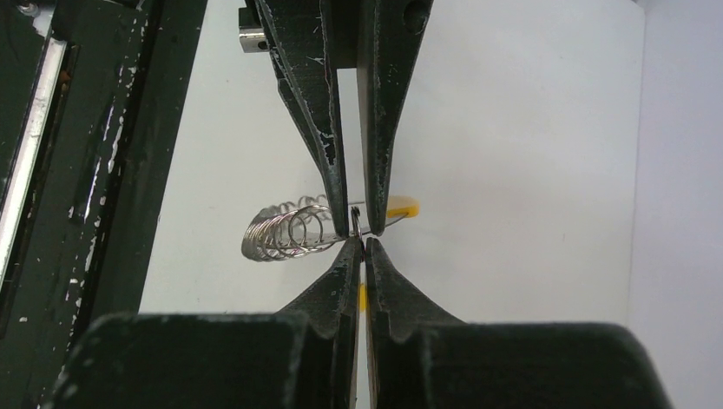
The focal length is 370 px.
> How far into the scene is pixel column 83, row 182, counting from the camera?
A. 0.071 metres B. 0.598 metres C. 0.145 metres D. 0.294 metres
D. 0.294 metres
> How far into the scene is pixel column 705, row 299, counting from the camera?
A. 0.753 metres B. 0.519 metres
B. 0.519 metres
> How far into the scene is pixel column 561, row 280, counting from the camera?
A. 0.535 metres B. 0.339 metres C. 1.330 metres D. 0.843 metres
A. 0.535 metres
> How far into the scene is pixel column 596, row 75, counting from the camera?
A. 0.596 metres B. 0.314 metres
A. 0.596 metres
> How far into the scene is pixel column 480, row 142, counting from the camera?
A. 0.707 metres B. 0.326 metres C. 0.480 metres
C. 0.480 metres
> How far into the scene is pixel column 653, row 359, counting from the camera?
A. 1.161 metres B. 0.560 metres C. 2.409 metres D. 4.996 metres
B. 0.560 metres
